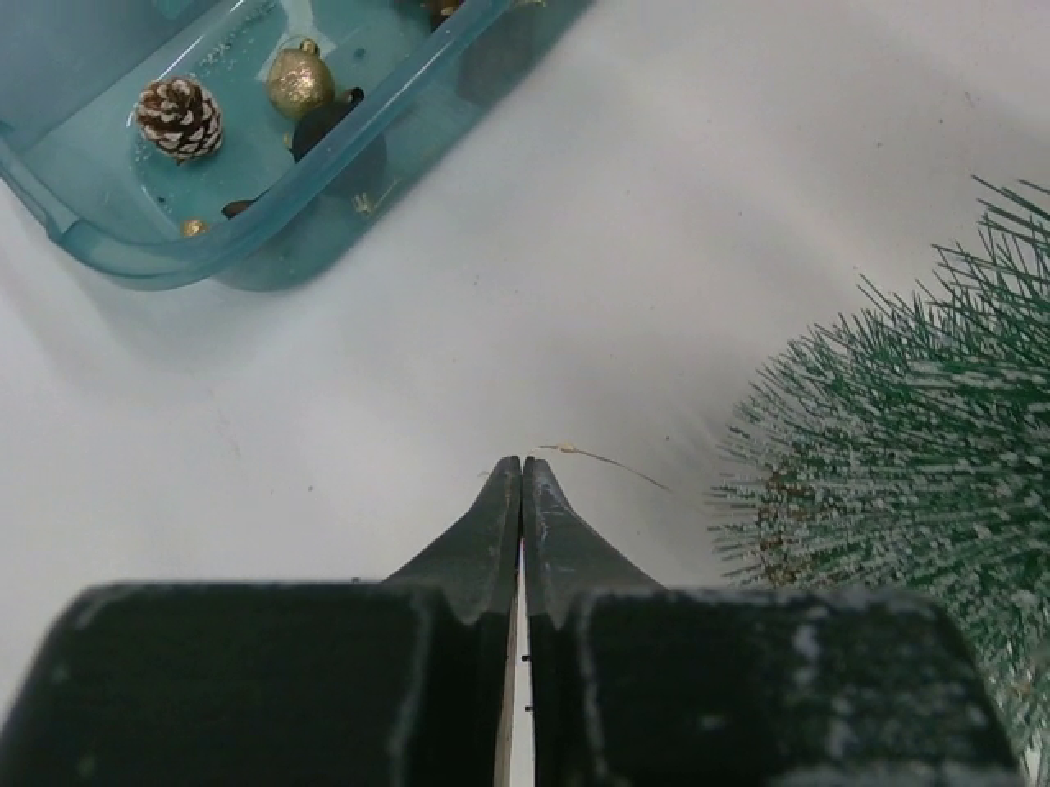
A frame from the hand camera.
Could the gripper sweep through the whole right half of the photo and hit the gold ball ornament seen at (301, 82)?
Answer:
no
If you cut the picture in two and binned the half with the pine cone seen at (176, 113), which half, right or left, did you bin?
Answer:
left
